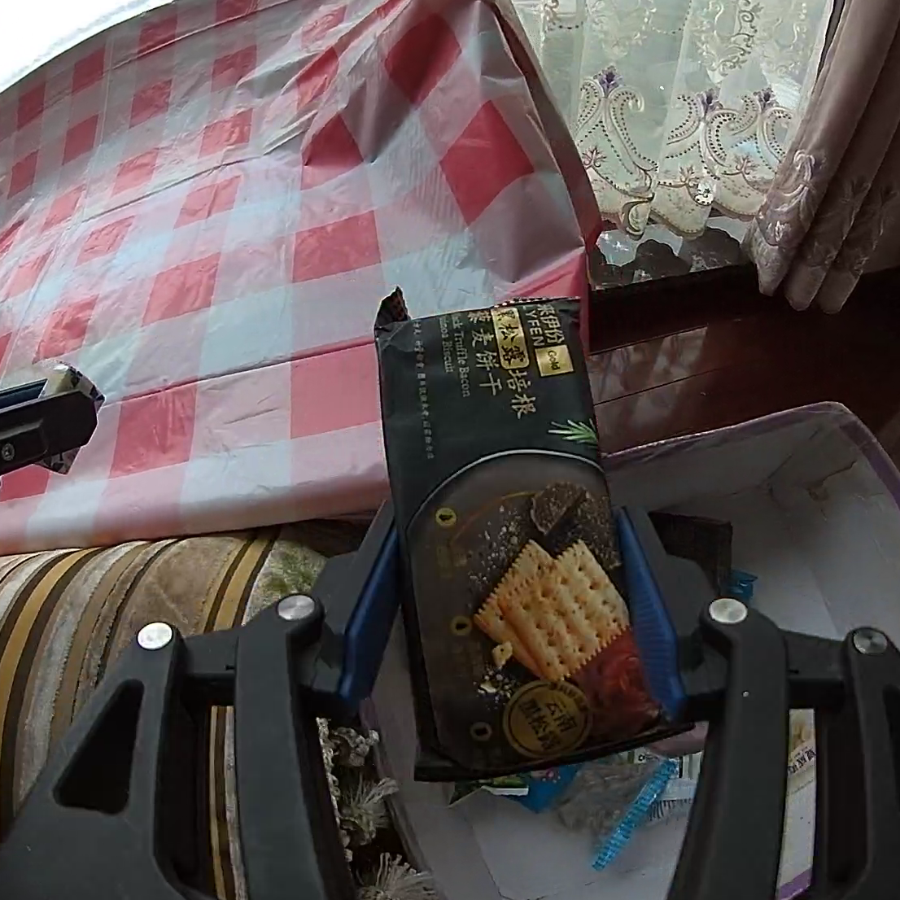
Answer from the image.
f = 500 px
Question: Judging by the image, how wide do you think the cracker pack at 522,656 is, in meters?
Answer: Approximately 0.048 meters.

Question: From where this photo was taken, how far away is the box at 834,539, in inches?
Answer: I'd say 11.6 inches.

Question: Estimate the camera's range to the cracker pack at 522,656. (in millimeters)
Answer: It's 94 millimeters away.

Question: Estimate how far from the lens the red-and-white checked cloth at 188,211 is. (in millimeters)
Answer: Estimated at 329 millimeters.

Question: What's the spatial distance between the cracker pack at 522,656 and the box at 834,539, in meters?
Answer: It comes to 0.307 meters.

